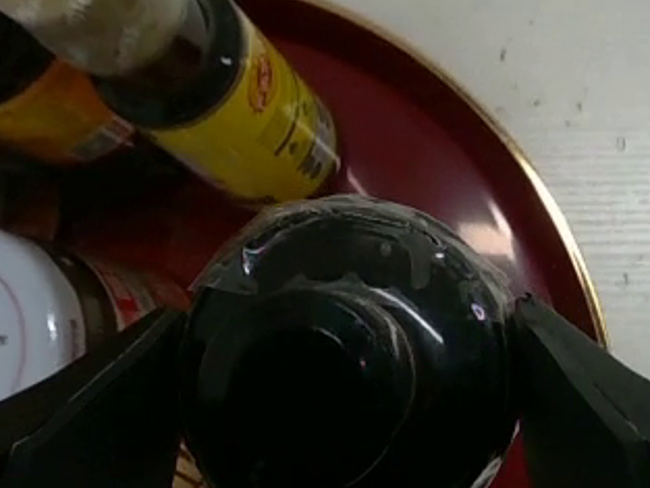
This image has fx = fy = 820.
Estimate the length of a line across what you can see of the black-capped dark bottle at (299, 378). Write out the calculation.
Actual size ≈ 5.1 cm
Endpoints: (183, 378), (511, 378)
Size in pixels = 511 − 183 = 328 px
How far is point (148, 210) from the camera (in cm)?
28.6
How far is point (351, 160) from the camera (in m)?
0.279
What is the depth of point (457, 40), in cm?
28.4
